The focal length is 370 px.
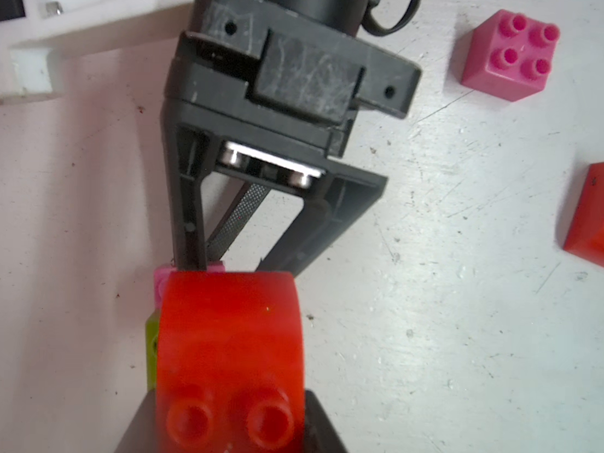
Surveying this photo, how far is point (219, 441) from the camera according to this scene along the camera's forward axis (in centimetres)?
7.4

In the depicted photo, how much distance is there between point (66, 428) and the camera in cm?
17.8

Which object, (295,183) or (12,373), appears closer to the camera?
(295,183)

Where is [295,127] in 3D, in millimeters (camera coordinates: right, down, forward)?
(-2, -26, 101)

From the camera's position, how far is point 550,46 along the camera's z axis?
0.683 feet

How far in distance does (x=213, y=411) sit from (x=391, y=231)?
157 mm

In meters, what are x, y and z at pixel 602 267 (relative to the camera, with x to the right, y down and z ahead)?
(0.156, 0.019, 0.238)

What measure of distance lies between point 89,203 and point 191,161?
0.365 feet

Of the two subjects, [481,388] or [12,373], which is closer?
[12,373]

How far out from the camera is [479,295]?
8.82 inches

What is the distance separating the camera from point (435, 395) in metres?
0.220

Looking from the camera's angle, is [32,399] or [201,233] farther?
[32,399]

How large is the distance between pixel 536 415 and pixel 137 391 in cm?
21.2

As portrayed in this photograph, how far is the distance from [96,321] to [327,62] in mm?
167

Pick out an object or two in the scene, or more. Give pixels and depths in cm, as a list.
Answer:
- red rounded lego brick [230,352]: 7.5 cm

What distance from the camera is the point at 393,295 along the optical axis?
214 mm

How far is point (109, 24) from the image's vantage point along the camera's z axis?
0.325 feet

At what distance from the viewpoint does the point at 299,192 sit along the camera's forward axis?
11.7 centimetres
